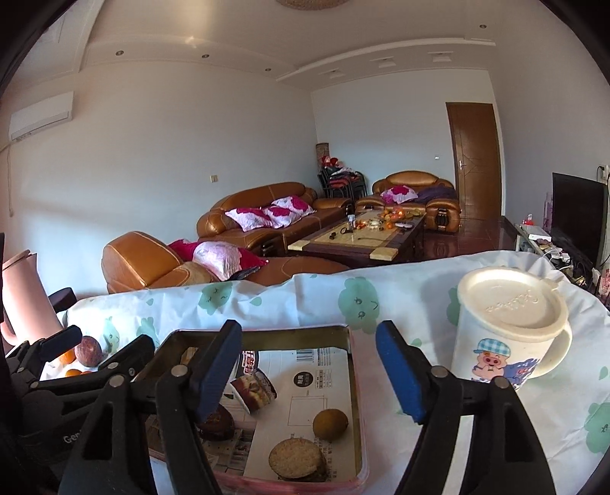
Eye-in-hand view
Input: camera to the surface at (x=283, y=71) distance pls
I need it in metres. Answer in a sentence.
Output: From the lens, the surface at (x=283, y=71) is about 2.923 metres away.
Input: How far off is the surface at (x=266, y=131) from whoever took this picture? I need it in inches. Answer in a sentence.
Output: The range from the camera to the surface at (x=266, y=131) is 126.8 inches.
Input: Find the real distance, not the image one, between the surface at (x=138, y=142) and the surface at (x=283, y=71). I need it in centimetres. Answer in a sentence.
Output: The straight-line distance between the surface at (x=138, y=142) and the surface at (x=283, y=71) is 265.2 centimetres.
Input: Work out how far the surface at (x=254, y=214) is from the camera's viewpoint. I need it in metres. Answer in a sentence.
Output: From where the picture was taken, the surface at (x=254, y=214) is about 2.408 metres away.
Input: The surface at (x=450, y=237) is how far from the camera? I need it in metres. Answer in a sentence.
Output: In this image, the depth of the surface at (x=450, y=237) is roughly 2.763 metres.
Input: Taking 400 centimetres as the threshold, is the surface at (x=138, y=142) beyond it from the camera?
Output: nope
